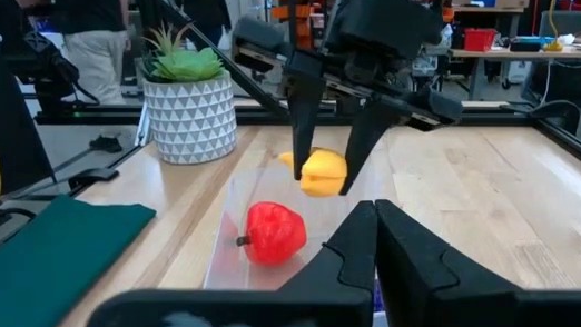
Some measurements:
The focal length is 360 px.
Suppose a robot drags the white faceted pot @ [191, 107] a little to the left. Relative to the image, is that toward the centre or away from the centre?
away from the centre
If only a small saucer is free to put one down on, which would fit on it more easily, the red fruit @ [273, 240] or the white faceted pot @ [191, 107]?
the red fruit
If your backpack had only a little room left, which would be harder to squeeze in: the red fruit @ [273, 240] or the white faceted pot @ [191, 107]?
the white faceted pot
